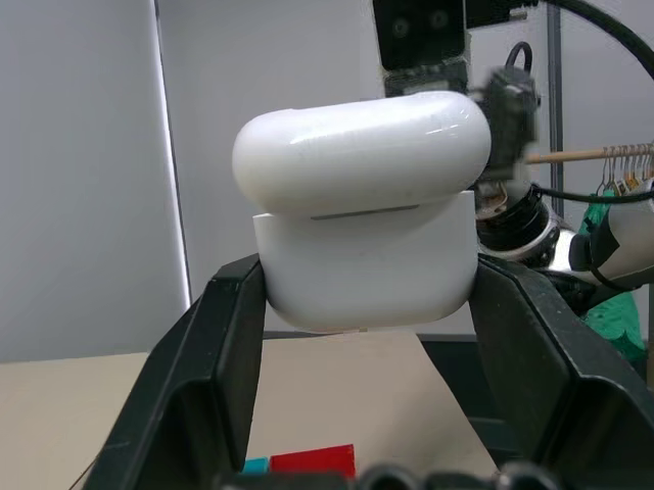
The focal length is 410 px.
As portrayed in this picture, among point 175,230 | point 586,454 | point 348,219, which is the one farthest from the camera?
point 175,230

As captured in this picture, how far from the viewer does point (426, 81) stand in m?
0.185

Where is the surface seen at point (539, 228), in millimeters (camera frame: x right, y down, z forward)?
(175, -15, 331)

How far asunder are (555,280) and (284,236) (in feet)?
1.100

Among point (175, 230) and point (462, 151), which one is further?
point (175, 230)

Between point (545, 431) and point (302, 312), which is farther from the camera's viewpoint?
point (302, 312)

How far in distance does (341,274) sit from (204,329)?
0.033 m

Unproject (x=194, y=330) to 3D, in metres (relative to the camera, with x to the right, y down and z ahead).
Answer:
(-0.022, 0.014, 0.067)

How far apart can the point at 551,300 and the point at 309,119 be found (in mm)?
55

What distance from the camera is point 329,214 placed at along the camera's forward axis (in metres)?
0.084

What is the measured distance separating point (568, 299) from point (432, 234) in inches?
12.92

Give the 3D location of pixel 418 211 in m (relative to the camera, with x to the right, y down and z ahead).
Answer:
(0.019, -0.007, 0.085)

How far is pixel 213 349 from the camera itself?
0.205 ft

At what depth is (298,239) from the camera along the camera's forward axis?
8.8 centimetres

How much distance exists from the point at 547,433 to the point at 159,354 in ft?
0.206

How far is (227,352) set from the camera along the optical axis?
63 millimetres

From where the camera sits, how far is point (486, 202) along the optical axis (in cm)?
29.7

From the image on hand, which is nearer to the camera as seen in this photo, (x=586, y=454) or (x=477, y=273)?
(x=586, y=454)

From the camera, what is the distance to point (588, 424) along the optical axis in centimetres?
6.0

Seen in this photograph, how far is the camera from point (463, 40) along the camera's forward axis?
177 mm

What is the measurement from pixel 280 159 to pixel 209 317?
31 millimetres

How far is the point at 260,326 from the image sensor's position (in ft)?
0.314

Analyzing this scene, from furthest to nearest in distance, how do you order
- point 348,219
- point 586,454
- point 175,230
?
point 175,230 → point 348,219 → point 586,454
